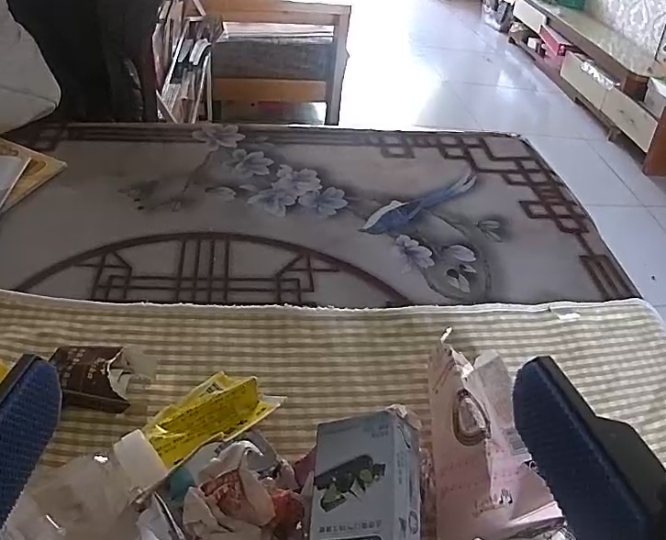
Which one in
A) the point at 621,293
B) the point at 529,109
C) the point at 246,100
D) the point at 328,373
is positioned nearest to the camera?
the point at 328,373

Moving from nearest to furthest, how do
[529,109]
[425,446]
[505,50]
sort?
1. [425,446]
2. [529,109]
3. [505,50]

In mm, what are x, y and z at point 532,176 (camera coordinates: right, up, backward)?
(271, 121, -723)

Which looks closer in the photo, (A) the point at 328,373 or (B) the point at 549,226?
(A) the point at 328,373

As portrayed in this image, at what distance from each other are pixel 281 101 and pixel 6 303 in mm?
1822

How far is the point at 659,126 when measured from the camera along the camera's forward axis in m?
2.281

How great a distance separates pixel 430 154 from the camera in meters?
0.732

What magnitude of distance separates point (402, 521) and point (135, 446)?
0.155 meters

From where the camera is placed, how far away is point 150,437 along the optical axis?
0.337 m

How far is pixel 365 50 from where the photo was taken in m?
3.197

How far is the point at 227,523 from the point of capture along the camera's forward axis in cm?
27.9

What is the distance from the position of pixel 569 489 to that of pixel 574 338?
447 millimetres

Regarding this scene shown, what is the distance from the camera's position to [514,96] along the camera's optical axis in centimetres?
293.8

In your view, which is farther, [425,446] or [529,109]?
[529,109]

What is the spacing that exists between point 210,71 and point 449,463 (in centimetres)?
180.3

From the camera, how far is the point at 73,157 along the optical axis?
2.101ft

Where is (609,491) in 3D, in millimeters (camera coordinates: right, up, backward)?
(43, -35, -75)

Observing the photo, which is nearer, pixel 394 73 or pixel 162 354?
pixel 162 354

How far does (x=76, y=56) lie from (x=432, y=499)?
0.763 meters

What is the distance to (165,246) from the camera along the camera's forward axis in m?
0.539

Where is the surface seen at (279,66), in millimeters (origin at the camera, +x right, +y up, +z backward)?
(-199, 771, -2041)

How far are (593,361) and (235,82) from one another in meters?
1.852

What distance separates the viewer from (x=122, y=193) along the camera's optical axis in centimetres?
59.5
